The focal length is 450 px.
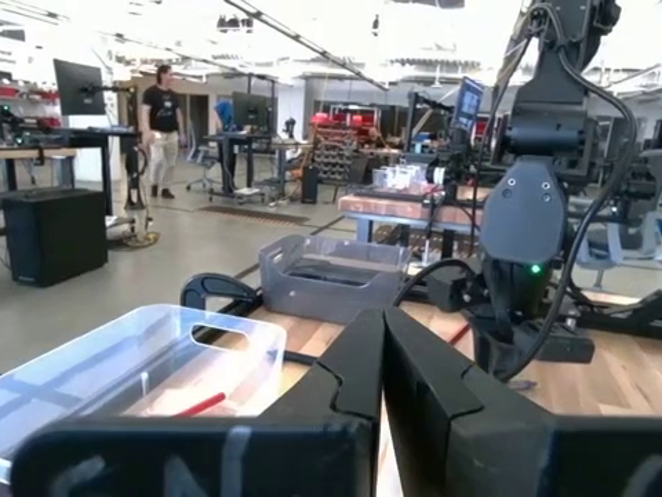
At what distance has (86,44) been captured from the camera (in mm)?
5029

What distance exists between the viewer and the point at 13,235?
3.013m

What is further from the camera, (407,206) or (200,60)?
(200,60)

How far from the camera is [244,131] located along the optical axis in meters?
5.534

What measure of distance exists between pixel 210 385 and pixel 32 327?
8.358 ft

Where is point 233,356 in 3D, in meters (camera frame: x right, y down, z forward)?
(-0.087, 0.098, 0.406)

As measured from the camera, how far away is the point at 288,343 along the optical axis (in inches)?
20.65

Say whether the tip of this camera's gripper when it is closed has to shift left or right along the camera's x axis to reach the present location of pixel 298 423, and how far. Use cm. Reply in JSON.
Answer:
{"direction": "left", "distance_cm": 1.7}

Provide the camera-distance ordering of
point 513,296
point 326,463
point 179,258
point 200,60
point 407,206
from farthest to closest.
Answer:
point 200,60 > point 179,258 > point 407,206 > point 513,296 > point 326,463

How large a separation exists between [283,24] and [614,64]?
3.623 meters

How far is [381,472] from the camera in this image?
33.0cm

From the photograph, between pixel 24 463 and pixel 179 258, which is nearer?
pixel 24 463

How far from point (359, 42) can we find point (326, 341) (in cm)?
518.0

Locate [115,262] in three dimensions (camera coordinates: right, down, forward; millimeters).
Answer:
(-1700, 115, 3578)

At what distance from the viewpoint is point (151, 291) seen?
3.043 m

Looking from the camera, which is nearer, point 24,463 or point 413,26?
point 24,463

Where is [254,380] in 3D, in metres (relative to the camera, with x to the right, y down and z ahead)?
(-0.068, 0.118, 0.402)

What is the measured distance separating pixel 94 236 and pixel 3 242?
0.973 meters

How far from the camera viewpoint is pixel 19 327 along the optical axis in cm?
244.5

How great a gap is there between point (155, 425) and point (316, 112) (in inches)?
224.99

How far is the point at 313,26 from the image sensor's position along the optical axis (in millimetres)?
5146

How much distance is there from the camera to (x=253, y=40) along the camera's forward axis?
5.287 m

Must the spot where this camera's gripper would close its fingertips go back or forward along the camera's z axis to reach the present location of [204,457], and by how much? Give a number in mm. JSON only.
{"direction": "back", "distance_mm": 73}

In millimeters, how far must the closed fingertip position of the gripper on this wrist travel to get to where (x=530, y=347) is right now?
306

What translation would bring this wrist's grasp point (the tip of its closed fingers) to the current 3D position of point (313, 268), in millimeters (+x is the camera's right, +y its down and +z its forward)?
(-42, 13, 636)

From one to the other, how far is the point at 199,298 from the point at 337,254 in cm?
25.2

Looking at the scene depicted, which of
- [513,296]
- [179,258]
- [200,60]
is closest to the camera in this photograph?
[513,296]
